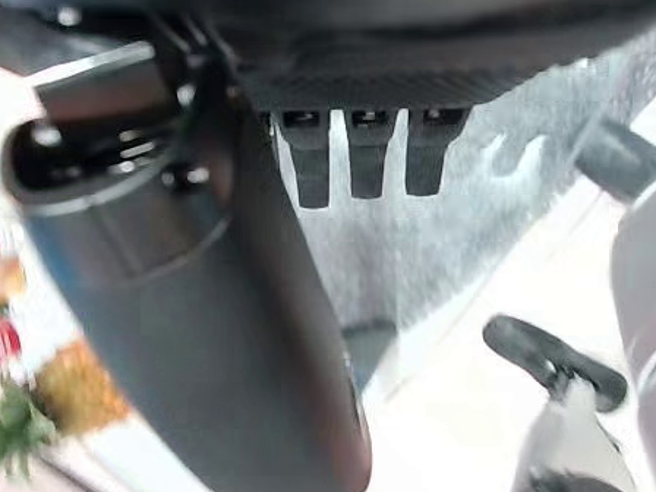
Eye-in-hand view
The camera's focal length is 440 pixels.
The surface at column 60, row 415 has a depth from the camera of 35.7 cm.
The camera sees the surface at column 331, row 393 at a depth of 8.6 cm.
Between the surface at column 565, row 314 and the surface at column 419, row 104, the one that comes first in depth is the surface at column 419, row 104.
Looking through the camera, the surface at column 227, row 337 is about 6.4 cm away.
